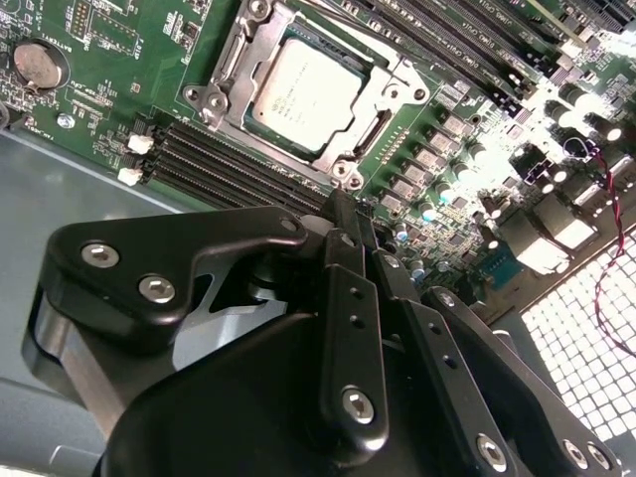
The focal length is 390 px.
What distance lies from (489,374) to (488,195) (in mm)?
147

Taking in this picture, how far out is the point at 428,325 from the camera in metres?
0.093

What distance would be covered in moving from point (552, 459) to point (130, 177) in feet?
0.656

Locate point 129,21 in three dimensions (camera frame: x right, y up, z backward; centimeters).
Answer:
(-8.3, 9.5, -17.2)

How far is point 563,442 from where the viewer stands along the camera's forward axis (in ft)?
0.255

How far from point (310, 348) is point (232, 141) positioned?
0.150 metres

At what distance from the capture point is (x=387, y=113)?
0.189 metres

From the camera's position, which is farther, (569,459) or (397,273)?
(397,273)

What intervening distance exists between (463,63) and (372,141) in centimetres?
5.3

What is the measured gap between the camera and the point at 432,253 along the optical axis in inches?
9.71

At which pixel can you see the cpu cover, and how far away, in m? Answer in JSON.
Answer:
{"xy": [394, 84], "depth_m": 0.179}

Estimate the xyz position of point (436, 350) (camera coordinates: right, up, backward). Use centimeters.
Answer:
(2.6, -2.5, -8.5)

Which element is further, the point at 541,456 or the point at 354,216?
the point at 354,216

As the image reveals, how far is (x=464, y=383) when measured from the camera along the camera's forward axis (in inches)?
3.07

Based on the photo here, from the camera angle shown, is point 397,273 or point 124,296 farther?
point 397,273

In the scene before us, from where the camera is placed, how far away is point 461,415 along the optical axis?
0.225ft

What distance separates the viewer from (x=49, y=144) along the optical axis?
20.6 cm

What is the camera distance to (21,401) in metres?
0.282
